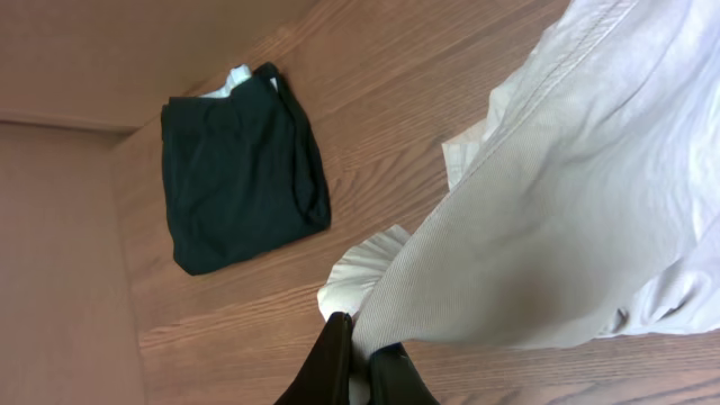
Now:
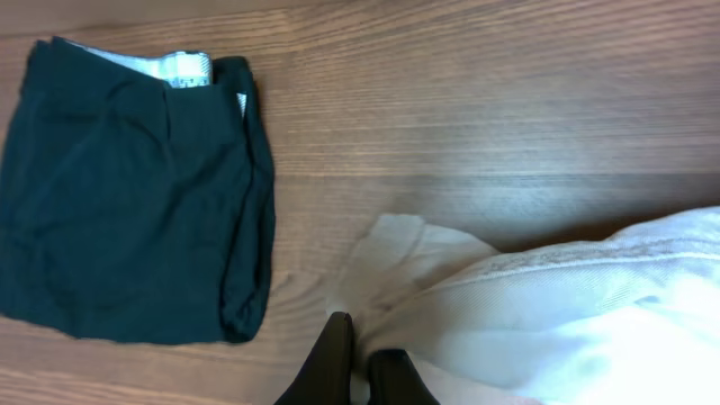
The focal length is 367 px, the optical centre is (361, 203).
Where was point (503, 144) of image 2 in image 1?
[439, 30]
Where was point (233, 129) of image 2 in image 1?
[273, 101]
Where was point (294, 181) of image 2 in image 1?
[322, 120]
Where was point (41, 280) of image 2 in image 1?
[200, 238]
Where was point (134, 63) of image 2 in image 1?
[213, 94]
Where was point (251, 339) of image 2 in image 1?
[327, 229]
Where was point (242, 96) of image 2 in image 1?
[273, 79]
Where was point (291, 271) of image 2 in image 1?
[338, 176]
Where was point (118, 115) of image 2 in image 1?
[212, 126]
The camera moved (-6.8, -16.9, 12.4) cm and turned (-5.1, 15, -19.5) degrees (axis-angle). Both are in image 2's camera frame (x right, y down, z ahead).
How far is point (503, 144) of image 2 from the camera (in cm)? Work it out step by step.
Same point in image 1: (439, 30)
Lens distortion: small
Without the rotation = (439, 30) rotated by (5.1, -15, 19.5) degrees = (403, 18)
Disparity in y = 18 − 144 = -126 px
Pixels from centre = 18 − 203 = -185 px
Depth = (focal length × move down − pixels from centre × move ahead) / disparity = (367 × (-16.9) − (-185) × 12.4) / (-126) = (-6202.3 − (-2294)) / (-126) = -3908.3 / (-126) = 31.0 cm
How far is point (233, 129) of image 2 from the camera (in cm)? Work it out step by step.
Same point in image 1: (273, 101)
Lens distortion: small
Without the rotation = (273, 101) rotated by (5.1, -15, 19.5) degrees = (211, 9)
Disparity in y = 9 − 129 = -120 px
Pixels from centre = 9 − 203 = -194 px
Depth = (focal length × move down − pixels from centre × move ahead) / disparity = (367 × (-16.9) − (-194) × 12.4) / (-120) = (-6202.3 − (-2405.6)) / (-120) = -3796.7 / (-120) = 31.6 cm
